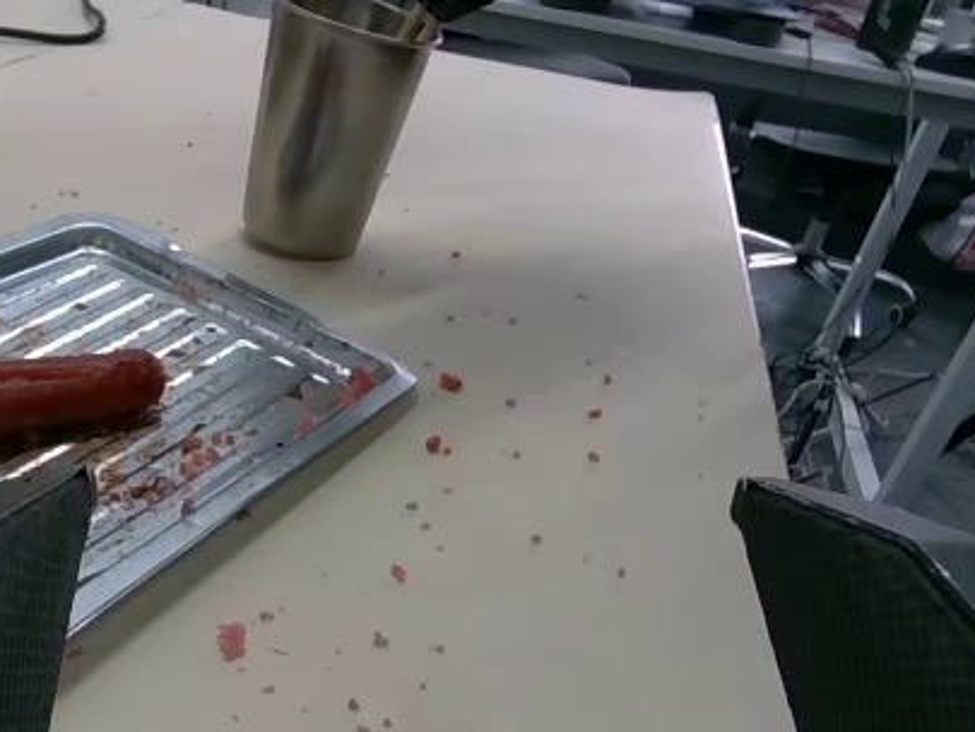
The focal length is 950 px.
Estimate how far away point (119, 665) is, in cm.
18.5
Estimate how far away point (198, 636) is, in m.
0.20
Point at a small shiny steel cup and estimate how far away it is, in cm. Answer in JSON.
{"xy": [338, 87], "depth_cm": 33.9}
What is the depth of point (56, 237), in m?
0.33
